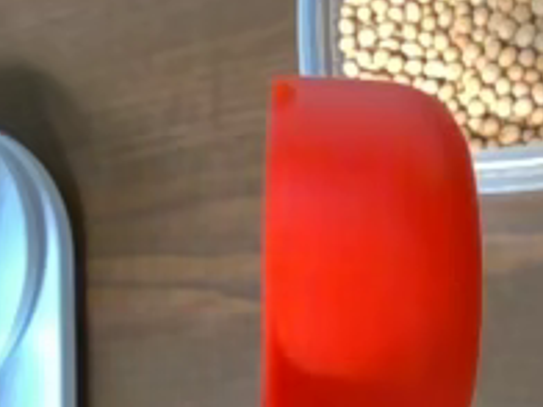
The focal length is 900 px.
nearer of the spot at pixel (x=45, y=145) and the spot at pixel (x=508, y=59) ... The spot at pixel (x=508, y=59)
the spot at pixel (x=87, y=78) camera depth ... 44.0 centimeters
the spot at pixel (x=101, y=283) distance from viewpoint ... 40.9 centimeters
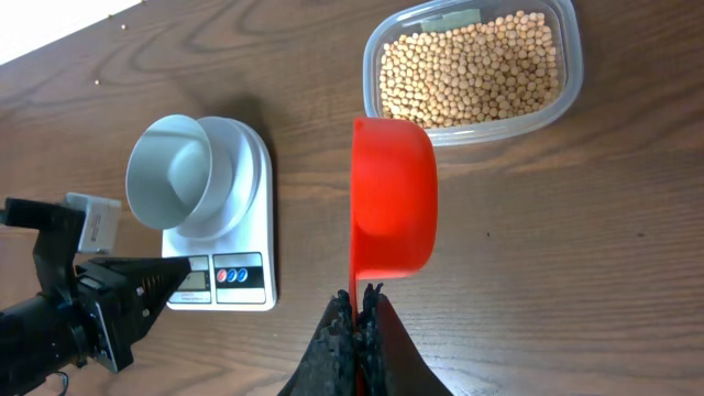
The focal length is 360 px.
nearer of the spot at pixel (x=652, y=320) and the spot at pixel (x=178, y=119) ... The spot at pixel (x=652, y=320)
the spot at pixel (x=451, y=33) camera depth ... 30.4 centimeters
the spot at pixel (x=694, y=220) distance from viewpoint ... 26.4 centimeters
